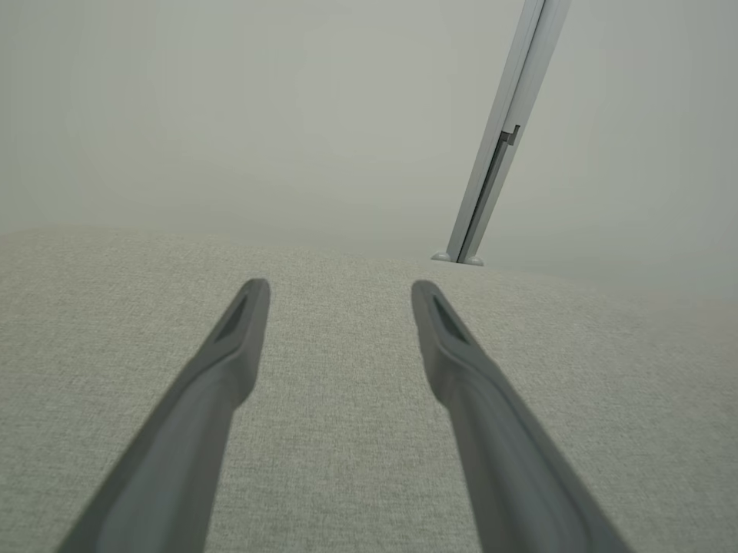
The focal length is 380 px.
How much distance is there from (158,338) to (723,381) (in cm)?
47.1

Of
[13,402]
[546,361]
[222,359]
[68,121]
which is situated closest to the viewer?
[222,359]

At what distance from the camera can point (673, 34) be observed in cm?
58.8

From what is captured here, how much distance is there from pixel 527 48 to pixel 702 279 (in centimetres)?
65.1

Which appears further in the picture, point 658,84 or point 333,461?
point 658,84

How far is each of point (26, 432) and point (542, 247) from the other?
0.815m

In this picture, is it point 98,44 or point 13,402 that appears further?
point 98,44

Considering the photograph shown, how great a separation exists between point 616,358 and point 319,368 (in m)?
0.260

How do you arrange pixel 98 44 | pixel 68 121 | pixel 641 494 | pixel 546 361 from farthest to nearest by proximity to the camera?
pixel 68 121
pixel 98 44
pixel 546 361
pixel 641 494

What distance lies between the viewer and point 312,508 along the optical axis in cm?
18.6

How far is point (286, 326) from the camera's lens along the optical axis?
297 millimetres

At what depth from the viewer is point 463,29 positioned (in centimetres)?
57.8

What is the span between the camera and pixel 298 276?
369mm

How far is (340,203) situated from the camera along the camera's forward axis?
2.341 ft

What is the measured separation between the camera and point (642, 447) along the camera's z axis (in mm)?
253

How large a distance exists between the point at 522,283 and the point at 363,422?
288 millimetres

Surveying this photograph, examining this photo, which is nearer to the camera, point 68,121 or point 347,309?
point 347,309

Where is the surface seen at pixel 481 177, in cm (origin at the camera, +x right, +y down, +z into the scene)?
(20.8, -18.6, 70.3)

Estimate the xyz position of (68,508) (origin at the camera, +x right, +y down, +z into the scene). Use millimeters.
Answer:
(-140, 109, 164)

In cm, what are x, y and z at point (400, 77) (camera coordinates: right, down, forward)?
(5.2, -32.9, 60.9)

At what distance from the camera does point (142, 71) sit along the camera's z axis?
0.585 m

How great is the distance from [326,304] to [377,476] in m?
0.158

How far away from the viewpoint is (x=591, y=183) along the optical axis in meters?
0.714
